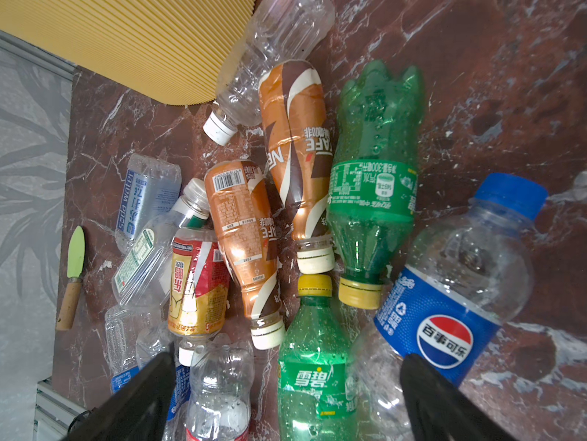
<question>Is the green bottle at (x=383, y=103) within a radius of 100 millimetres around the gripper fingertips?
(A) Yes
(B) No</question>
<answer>(B) No</answer>
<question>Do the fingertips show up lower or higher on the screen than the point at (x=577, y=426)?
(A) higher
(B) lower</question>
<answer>(A) higher</answer>
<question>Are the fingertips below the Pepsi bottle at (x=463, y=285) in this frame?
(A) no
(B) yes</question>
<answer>(B) yes</answer>
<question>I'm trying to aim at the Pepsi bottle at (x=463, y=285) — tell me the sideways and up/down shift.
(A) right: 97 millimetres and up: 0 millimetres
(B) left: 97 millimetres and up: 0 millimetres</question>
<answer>(A) right: 97 millimetres and up: 0 millimetres</answer>
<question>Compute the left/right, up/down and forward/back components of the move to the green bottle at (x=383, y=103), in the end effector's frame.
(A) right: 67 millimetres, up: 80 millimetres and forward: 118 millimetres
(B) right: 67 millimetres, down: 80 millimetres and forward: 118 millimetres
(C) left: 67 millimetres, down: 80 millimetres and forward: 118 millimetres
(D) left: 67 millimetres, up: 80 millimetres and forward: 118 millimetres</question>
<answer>(A) right: 67 millimetres, up: 80 millimetres and forward: 118 millimetres</answer>
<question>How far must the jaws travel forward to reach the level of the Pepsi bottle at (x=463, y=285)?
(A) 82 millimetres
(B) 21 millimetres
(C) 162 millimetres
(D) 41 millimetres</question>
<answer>(D) 41 millimetres</answer>
